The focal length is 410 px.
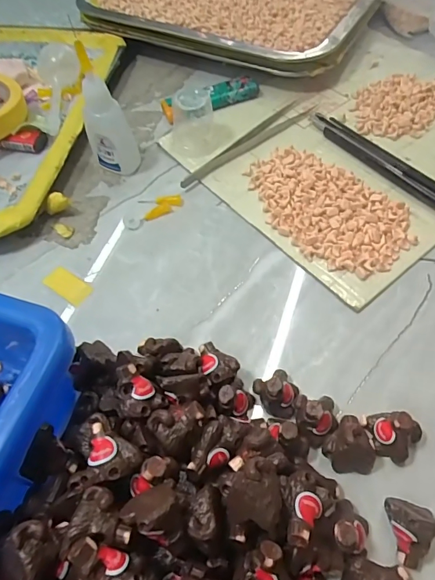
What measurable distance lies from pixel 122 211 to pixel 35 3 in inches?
13.80

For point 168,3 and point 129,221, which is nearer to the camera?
point 129,221

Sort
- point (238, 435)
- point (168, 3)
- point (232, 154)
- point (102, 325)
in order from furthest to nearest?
point (168, 3), point (232, 154), point (102, 325), point (238, 435)

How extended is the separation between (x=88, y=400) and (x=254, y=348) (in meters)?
0.09

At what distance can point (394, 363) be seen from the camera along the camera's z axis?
0.705 ft

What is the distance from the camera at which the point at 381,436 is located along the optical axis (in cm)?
18.7

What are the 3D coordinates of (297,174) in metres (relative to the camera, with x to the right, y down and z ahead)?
(0.056, -0.080, 0.285)

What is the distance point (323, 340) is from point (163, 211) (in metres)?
0.14

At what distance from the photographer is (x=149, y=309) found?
0.24 metres

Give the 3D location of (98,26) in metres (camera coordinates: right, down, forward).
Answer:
(-0.111, -0.246, 0.383)

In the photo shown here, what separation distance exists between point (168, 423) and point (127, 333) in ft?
0.26

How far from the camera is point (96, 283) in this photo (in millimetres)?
254

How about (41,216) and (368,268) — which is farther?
(41,216)

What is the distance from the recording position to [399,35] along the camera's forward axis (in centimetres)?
37.2

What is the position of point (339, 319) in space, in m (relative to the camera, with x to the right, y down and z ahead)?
(0.068, 0.017, 0.230)

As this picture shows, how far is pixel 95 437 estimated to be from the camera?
0.527 ft

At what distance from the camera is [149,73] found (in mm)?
373

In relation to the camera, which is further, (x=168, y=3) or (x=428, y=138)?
(x=168, y=3)

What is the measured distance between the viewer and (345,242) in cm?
24.9

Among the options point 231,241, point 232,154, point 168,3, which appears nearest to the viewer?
point 231,241

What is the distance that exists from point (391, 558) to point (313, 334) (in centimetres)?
10.5

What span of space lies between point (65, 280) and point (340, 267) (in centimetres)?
16.8

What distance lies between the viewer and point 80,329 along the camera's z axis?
238 mm
